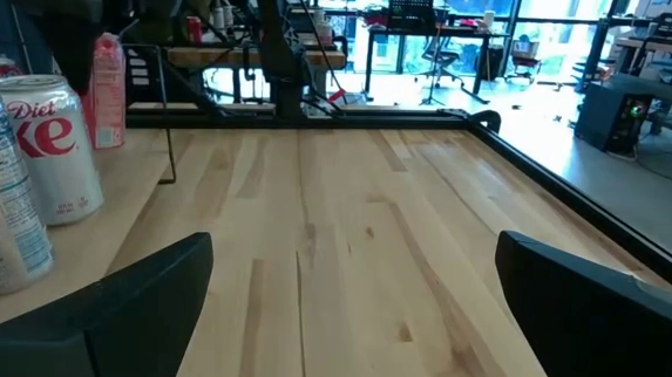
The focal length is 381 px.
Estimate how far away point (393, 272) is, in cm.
37.6
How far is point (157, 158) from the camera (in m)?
0.49
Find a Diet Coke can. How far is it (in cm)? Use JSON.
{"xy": [58, 143], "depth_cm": 30.2}
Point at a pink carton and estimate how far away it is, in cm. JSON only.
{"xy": [109, 91], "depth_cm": 39.0}
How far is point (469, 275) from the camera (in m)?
0.37
